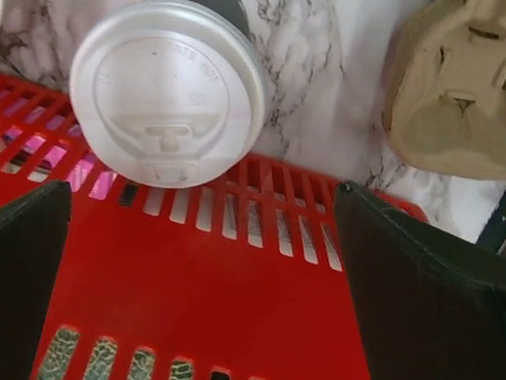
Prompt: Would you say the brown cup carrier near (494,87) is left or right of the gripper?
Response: right

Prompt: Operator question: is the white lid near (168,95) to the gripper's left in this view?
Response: Yes

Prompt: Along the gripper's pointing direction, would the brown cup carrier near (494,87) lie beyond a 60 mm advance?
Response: Yes

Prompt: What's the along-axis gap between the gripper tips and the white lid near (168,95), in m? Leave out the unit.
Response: 0.060

